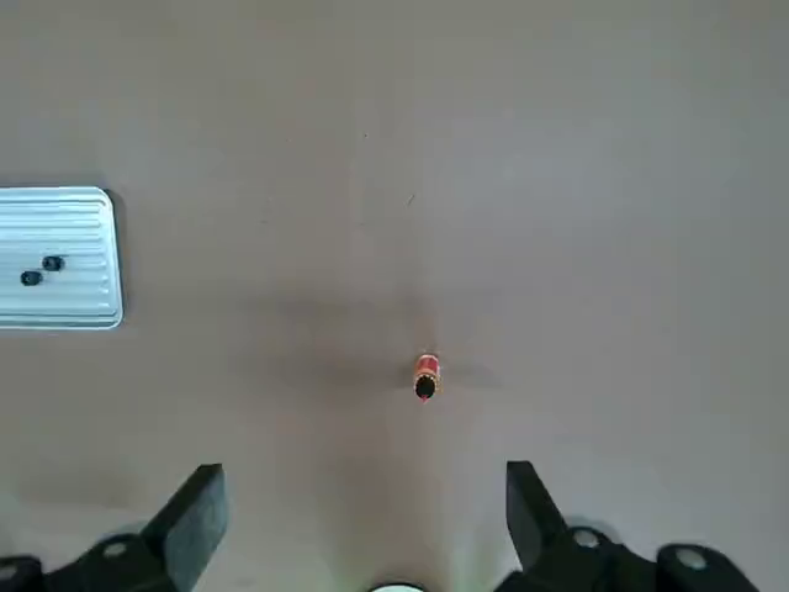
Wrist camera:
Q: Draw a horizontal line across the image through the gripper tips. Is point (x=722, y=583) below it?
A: yes
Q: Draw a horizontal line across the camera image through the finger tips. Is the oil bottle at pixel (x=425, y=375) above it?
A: yes
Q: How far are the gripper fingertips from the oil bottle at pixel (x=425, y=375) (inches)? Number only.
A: 16.4
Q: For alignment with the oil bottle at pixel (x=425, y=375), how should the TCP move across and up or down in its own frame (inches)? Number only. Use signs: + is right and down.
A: 1.7, 3.3
